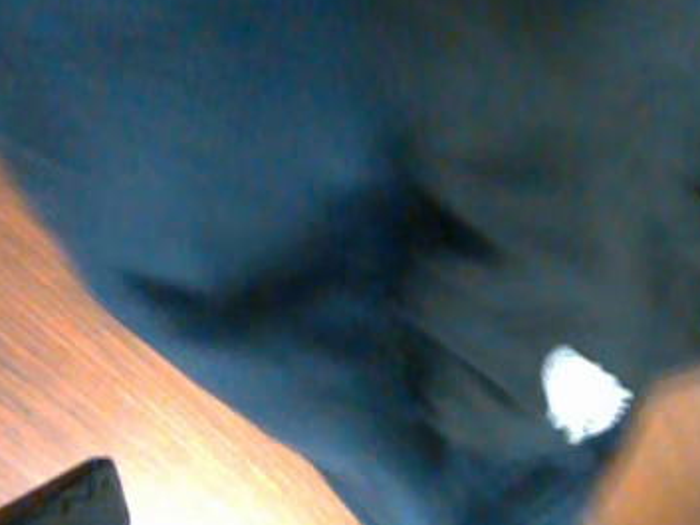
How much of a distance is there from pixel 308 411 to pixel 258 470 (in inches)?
2.51

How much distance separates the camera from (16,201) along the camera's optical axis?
164 millimetres

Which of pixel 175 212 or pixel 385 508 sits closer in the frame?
pixel 175 212

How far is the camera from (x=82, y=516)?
0.090 meters

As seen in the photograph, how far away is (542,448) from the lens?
0.197 metres

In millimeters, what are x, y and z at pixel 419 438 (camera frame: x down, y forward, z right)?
(49, 179, 20)

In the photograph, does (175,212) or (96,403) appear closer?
(175,212)

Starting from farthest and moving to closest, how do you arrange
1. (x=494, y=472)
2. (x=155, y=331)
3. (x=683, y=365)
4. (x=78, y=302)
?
(x=683, y=365), (x=494, y=472), (x=78, y=302), (x=155, y=331)

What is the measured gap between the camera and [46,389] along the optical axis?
0.178 meters

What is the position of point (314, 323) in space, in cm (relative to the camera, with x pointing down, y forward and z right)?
(1.5, 15.8, -0.8)

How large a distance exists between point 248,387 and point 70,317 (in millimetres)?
54

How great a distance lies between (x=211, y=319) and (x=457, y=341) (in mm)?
68

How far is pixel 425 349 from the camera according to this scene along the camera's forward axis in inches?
7.01

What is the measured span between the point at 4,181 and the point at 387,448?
11.4 centimetres

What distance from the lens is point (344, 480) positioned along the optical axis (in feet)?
0.618

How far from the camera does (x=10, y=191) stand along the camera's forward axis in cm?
16.3

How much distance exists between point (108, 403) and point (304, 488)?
0.075 m

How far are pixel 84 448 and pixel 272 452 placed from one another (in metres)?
0.056

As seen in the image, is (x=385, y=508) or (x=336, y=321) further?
(x=385, y=508)

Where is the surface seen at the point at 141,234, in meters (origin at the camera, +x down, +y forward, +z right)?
(-0.006, 0.149, -0.045)

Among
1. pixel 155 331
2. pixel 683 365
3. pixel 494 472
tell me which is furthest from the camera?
pixel 683 365

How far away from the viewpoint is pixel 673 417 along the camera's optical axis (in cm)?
32.8

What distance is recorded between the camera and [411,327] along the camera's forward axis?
176mm
